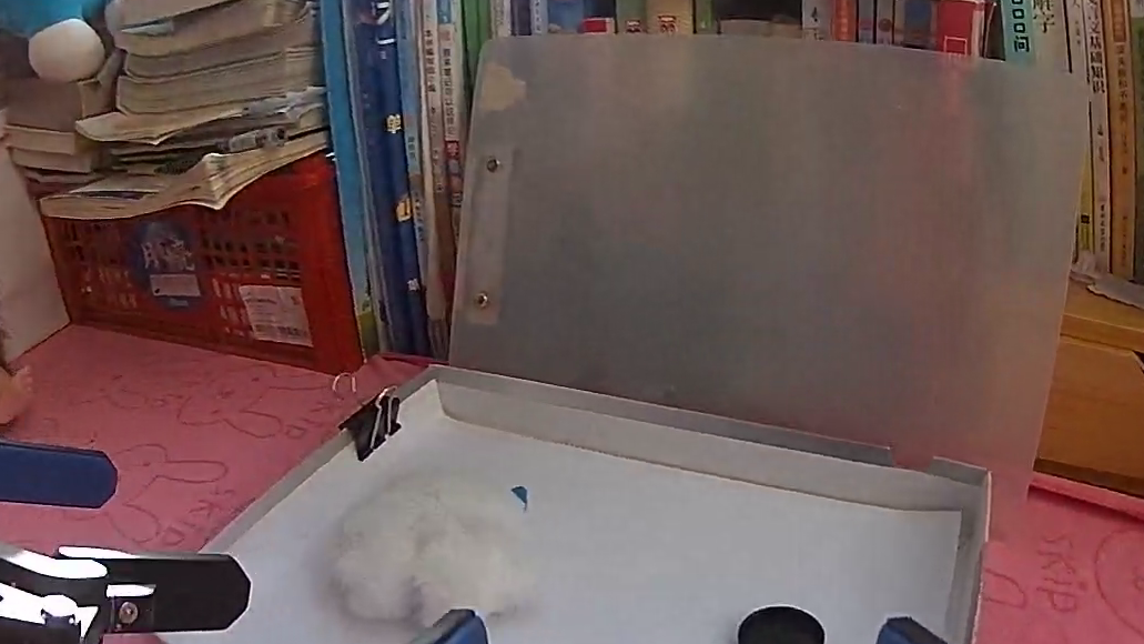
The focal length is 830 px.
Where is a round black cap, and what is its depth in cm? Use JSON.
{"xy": [776, 641], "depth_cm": 30.8}
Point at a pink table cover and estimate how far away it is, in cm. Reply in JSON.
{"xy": [1102, 585], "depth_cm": 33.8}
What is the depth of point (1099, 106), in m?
0.371
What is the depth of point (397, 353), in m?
0.513
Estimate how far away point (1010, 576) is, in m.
0.347
